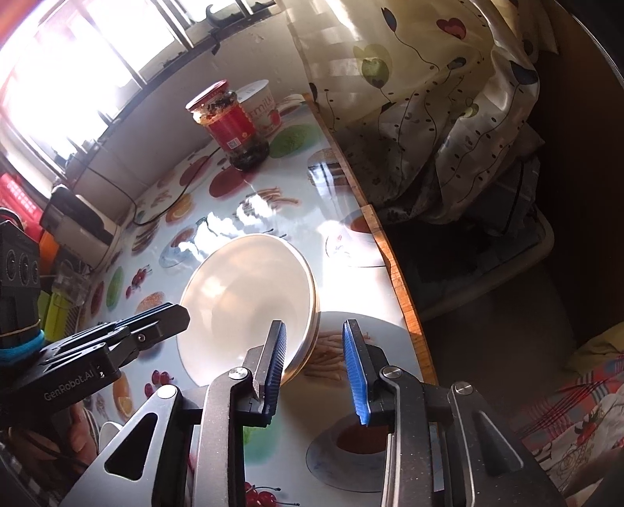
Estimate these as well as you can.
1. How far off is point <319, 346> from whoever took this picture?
In this image, the depth of point <319, 346> is roughly 17.2 cm.
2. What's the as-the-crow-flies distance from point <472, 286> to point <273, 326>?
A straight line from point <472, 286> to point <273, 326> would be 48.0 cm long.
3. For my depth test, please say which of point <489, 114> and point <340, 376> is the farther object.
Seen from the camera, of point <489, 114> and point <340, 376> the further one is point <489, 114>.
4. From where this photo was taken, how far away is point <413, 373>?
From the viewpoint of this photo, point <413, 373> is 13.7 cm away.
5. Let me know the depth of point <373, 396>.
The range from the camera to point <373, 396> is 7.2 cm.
